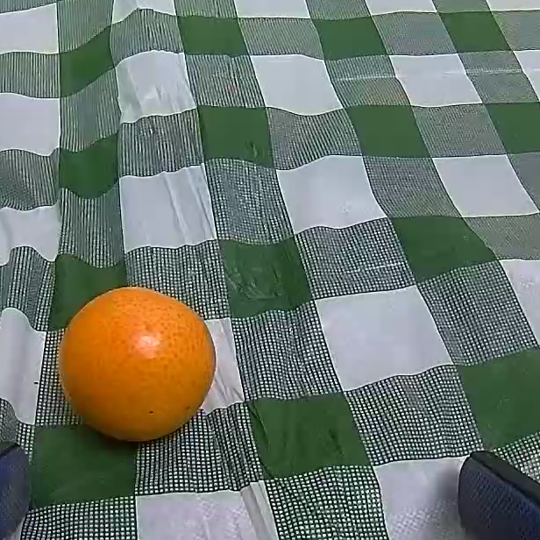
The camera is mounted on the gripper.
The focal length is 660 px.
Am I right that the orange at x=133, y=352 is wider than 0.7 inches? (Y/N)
Y
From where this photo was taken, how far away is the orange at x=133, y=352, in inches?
approximately 5.9 inches
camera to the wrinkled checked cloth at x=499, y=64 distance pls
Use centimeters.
approximately 26.5 centimeters
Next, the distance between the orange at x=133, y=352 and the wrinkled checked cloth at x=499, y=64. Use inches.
approximately 8.5 inches
